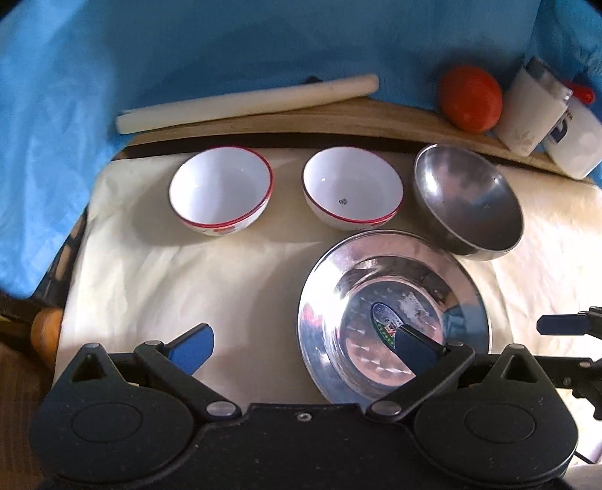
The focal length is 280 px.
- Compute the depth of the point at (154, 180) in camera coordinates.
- ~9.5 inches
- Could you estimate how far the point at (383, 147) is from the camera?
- ~11.0 inches
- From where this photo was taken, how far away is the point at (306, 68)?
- ~9.0 inches
